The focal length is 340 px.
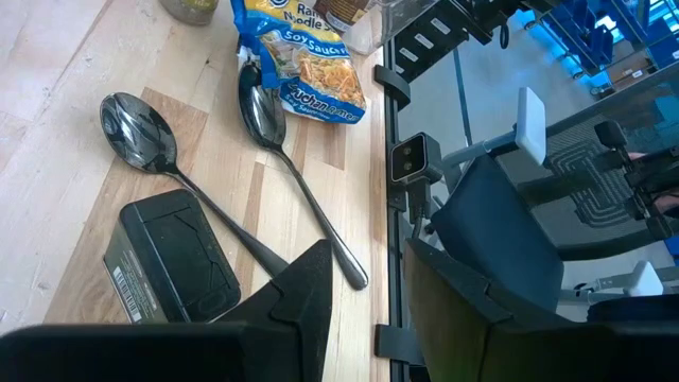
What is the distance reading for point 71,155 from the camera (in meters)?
0.203

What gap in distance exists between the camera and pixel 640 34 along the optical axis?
13.142ft

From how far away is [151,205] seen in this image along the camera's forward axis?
0.142 metres

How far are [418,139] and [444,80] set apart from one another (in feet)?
7.905

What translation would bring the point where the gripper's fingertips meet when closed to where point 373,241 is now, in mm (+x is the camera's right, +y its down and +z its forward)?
(20, 25, 214)

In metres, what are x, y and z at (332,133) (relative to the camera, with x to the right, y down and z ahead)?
(-0.009, -0.061, 0.344)

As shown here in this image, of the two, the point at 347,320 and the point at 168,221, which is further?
the point at 347,320

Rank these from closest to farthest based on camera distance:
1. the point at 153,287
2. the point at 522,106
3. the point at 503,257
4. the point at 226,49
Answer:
1. the point at 153,287
2. the point at 226,49
3. the point at 522,106
4. the point at 503,257

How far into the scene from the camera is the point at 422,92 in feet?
7.396

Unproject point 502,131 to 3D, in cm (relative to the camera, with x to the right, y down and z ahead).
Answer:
(130.2, -51.5, 277.1)

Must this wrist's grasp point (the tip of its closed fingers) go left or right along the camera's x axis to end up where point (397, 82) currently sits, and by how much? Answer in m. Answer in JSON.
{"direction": "right", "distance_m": 0.061}

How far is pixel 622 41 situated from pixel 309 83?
5453 millimetres

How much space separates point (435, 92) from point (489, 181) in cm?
139.6

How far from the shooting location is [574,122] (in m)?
1.014

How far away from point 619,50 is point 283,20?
544.5 centimetres

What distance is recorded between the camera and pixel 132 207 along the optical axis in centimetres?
13.8

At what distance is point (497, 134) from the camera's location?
2698mm

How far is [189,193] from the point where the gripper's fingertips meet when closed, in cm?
9.3

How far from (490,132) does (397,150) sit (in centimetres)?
256.2

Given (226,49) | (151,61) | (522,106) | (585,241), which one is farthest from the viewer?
(585,241)

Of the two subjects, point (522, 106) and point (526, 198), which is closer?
point (522, 106)

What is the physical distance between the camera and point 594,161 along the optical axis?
3.440ft

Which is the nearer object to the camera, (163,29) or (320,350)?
(320,350)

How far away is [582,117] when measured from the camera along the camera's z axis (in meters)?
0.998

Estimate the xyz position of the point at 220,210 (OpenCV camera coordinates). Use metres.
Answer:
(-0.086, 0.011, 0.244)

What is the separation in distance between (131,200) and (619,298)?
131.7 cm

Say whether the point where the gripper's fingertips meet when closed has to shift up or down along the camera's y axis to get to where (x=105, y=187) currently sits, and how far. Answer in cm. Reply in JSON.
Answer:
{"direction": "up", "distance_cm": 2.4}
